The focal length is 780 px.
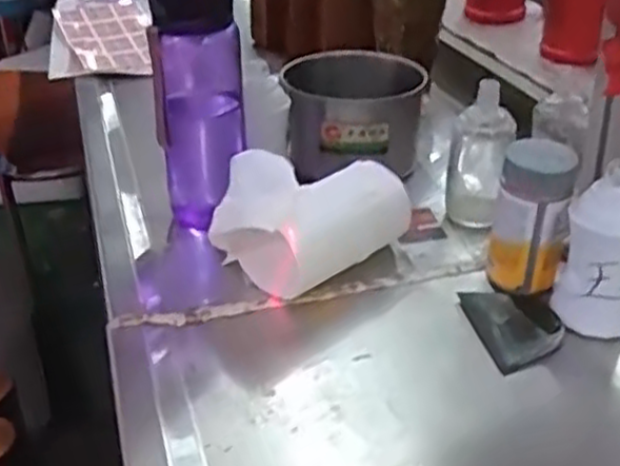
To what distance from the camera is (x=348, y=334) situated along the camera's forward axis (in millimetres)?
562

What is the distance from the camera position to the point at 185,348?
1.796 feet

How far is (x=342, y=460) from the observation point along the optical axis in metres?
0.45

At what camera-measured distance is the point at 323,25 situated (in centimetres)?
101.6

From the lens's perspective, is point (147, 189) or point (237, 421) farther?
point (147, 189)

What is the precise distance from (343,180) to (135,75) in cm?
50.5

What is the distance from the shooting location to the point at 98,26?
3.504 feet

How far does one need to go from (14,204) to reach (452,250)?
1.71 metres

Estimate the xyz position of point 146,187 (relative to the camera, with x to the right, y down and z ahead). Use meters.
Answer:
(-0.266, -0.075, 1.278)

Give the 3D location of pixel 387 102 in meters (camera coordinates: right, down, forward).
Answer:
(0.069, -0.116, 0.695)

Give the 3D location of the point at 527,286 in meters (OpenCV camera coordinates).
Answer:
(0.162, 0.039, 0.584)

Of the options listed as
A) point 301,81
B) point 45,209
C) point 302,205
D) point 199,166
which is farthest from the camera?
point 45,209

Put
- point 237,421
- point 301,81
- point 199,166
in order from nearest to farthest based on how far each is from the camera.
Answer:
point 237,421, point 199,166, point 301,81

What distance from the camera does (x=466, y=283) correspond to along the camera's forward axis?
2.004 ft

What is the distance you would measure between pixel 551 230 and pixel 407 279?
0.12 metres

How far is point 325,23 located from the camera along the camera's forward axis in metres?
1.01

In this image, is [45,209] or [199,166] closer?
[199,166]

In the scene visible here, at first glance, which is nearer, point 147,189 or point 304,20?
point 304,20

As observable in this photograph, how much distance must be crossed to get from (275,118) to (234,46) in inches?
3.78

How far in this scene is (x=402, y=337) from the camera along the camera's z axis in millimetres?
550

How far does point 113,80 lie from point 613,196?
0.71 metres

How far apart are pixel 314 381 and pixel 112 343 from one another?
0.469 feet

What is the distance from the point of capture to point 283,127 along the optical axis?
0.74m
